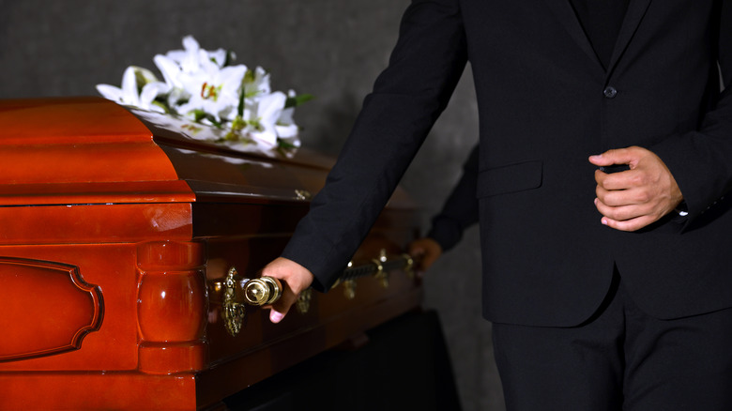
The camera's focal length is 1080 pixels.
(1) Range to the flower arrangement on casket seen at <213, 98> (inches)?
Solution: Estimated at 87.1in.
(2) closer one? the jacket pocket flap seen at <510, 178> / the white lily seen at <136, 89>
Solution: Going with the jacket pocket flap.
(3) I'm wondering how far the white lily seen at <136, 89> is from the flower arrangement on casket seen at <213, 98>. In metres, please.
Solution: That's roughly 0.160m.
